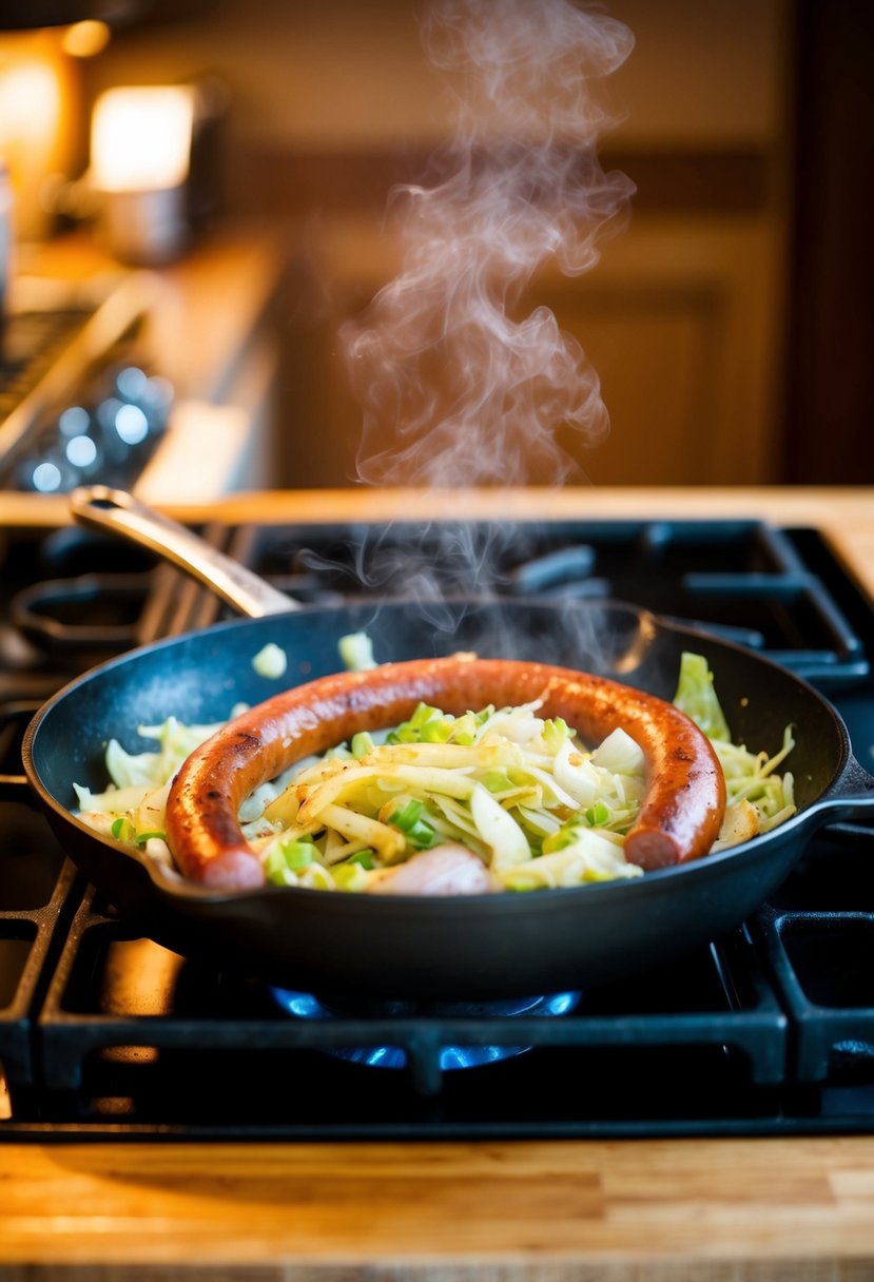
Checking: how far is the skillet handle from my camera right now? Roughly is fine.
39 inches
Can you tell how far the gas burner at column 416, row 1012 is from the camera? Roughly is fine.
31 inches
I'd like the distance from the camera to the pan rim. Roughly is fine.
27 inches
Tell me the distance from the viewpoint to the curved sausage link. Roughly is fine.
35 inches
